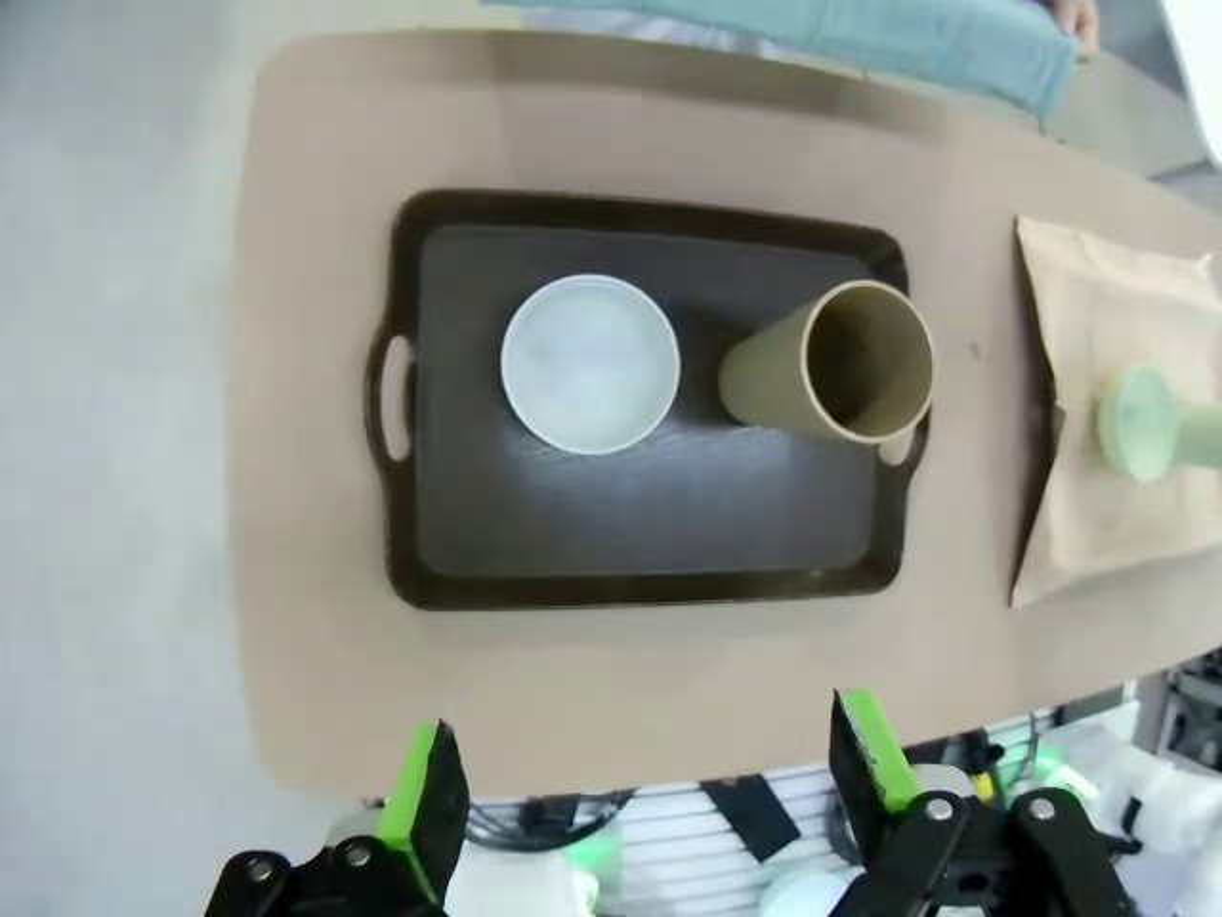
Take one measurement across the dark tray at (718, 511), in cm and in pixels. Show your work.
True size ≈ 30.4 cm
Edge pixels: (646, 203), (646, 602)
Apparent size = 602 - 203 = 399 px
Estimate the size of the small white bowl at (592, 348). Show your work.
True size ≈ 12.7 cm
Edge pixels: (589, 276), (589, 453)
Apparent size = 453 - 276 = 177 px
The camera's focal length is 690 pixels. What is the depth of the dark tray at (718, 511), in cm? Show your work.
Depth = focal length · true size / apparent size = 690 · 30.4 / 399 = 52.6 cm
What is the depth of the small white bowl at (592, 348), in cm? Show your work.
Depth = focal length · true size / apparent size = 690 · 12.7 / 177 = 49.5 cm
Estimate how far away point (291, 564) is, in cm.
44.6
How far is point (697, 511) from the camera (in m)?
0.535
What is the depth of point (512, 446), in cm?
48.8
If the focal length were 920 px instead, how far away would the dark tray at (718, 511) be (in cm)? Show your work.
Depth = focal length · true size / apparent size = 920 · 30.4 / 399 = 70.1 cm
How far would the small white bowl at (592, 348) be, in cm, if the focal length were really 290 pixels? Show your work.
Depth = focal length · true size / apparent size = 290 · 12.7 / 177 = 20.8 cm
